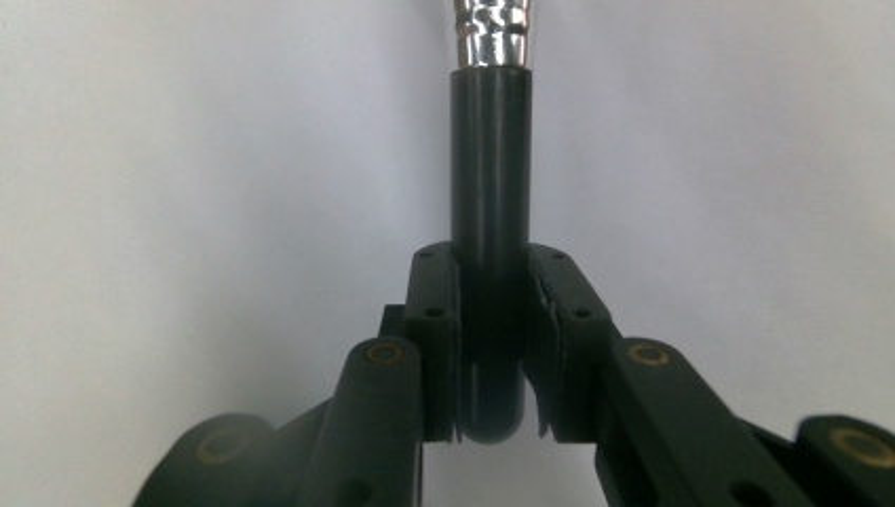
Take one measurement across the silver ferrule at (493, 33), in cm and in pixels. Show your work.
Real size ~ 1.1 cm
Edge pixels: (456, 33), (526, 33)
Apparent size = 526 - 456 = 70 px
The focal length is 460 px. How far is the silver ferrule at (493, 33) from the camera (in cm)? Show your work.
Depth = focal length * real size / apparent size = 460 * 1.1 / 70 = 7.2 cm
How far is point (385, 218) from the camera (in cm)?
13.7
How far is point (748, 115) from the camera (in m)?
0.137
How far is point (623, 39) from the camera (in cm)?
13.9
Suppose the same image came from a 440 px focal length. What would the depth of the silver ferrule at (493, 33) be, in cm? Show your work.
Depth = focal length * real size / apparent size = 440 * 1.1 / 70 = 6.9 cm
